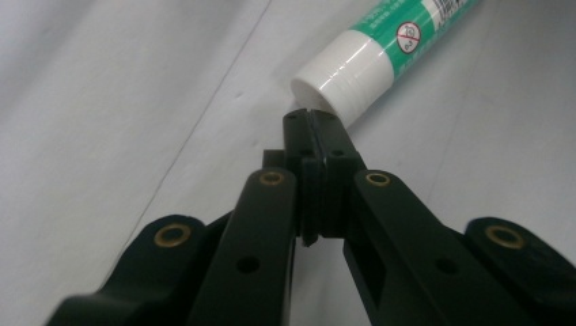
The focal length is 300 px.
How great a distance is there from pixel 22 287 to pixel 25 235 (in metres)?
0.02

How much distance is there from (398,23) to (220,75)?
6.8 cm

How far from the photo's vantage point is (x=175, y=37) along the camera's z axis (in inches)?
4.56

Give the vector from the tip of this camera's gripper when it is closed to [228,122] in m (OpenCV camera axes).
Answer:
(-0.027, -0.011, 0.004)

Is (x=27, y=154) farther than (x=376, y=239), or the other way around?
(x=27, y=154)

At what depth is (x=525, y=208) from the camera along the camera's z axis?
12.0 centimetres

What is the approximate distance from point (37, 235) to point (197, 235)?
74 millimetres

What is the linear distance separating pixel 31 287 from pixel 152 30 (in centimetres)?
9.9

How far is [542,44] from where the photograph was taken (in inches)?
5.39

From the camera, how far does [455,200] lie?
117 millimetres

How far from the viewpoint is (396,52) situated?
0.344ft

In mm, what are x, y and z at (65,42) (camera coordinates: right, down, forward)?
(-84, -46, 111)

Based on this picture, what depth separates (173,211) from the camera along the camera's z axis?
0.10m

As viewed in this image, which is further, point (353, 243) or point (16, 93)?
point (16, 93)

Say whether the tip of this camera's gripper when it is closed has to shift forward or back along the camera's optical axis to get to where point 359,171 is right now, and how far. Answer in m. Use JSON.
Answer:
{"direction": "back", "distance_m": 0.028}

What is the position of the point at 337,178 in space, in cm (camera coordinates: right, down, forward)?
(1.3, 0.4, 8.0)

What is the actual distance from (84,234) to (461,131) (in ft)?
0.49

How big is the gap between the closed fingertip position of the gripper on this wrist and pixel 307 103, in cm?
1.7

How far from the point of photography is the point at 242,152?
0.363ft

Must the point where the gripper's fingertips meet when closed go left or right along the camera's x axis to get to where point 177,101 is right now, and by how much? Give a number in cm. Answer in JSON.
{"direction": "left", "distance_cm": 4.7}

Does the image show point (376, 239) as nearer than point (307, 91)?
Yes

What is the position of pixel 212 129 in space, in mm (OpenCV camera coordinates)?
(-28, -13, 111)

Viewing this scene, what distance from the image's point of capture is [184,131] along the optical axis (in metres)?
0.11

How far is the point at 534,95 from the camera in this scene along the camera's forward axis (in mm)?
131

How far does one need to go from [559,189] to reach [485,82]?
0.06 m
